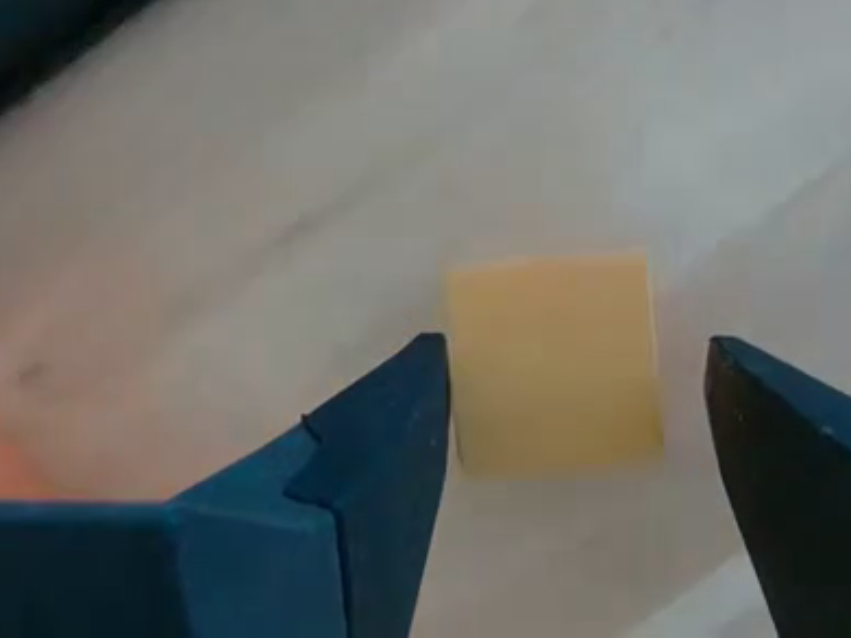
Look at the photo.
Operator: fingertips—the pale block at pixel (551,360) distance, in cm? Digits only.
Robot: 0.6
